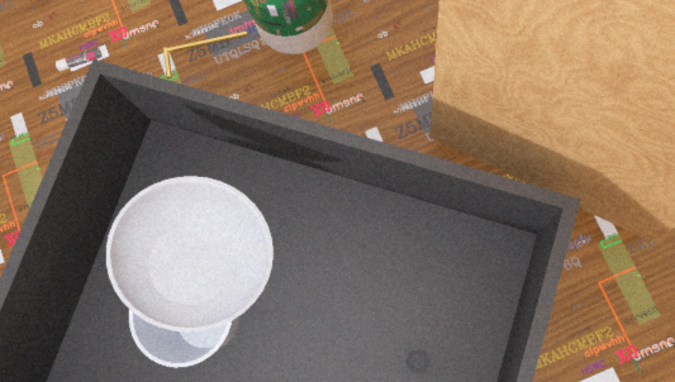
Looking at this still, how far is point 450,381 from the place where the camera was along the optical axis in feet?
2.033

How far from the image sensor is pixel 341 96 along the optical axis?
2.269 ft

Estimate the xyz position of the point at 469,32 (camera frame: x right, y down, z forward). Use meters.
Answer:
(0.080, -0.096, 0.434)

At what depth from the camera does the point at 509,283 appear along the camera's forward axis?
0.633 m

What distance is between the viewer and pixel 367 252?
652 millimetres

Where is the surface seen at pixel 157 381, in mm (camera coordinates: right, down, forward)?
(-159, 169, 646)

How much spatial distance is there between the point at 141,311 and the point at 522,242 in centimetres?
32.9

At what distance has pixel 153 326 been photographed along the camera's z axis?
0.612 m

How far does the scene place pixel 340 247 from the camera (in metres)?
0.656

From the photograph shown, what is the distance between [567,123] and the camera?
19.08 inches

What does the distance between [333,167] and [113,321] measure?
0.244 metres

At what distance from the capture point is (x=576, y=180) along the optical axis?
1.903ft

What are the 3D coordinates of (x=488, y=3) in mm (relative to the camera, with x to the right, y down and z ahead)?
(82, -102, 390)

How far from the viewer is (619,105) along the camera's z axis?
42.3 cm
